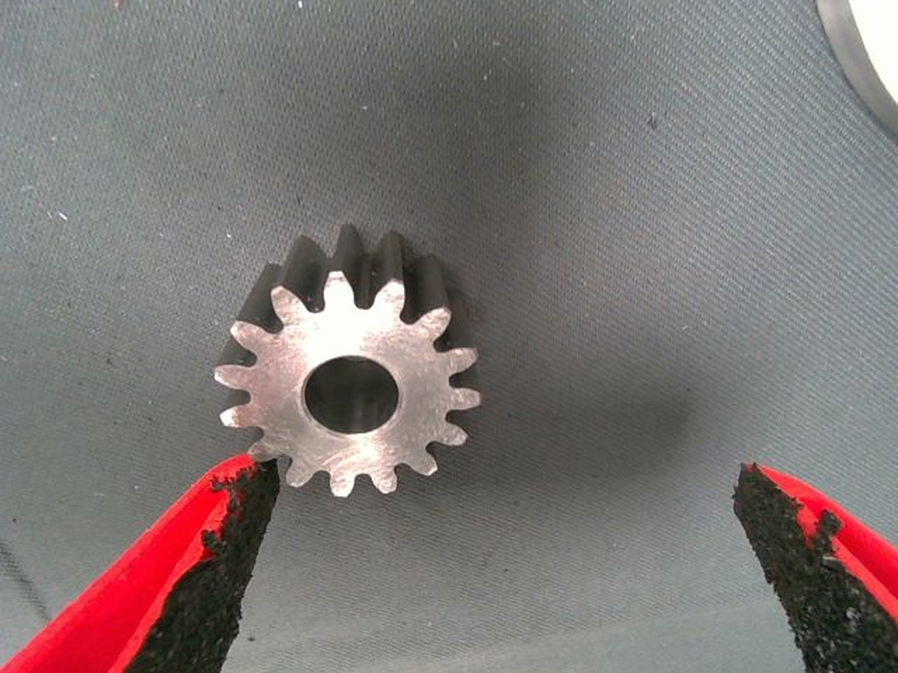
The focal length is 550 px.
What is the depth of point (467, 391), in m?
0.088
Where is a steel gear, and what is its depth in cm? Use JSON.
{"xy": [347, 347], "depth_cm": 8.1}
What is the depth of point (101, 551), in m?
0.125
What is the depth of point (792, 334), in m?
0.121
